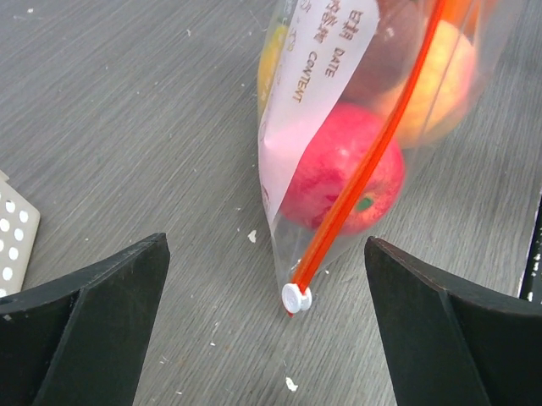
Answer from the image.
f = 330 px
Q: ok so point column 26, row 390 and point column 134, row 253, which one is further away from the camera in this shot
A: point column 134, row 253
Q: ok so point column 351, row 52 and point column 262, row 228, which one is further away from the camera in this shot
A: point column 262, row 228
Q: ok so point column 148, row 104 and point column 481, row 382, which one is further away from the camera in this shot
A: point column 148, row 104
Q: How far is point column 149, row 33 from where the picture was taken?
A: around 38.8 cm
